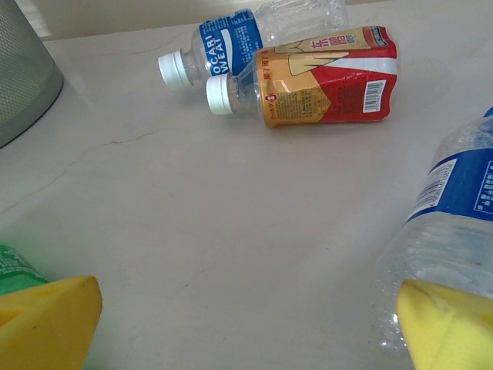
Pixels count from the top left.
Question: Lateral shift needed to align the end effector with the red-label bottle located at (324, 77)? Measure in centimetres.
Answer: Right 4.9 centimetres.

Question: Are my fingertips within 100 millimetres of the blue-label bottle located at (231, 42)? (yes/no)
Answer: No.

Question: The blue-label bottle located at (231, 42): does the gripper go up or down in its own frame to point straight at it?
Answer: Up.

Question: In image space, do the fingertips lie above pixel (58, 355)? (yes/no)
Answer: Yes.

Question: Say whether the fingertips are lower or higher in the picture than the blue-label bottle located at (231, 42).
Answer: Lower.

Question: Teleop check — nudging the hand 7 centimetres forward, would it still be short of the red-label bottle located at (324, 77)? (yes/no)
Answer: Yes.

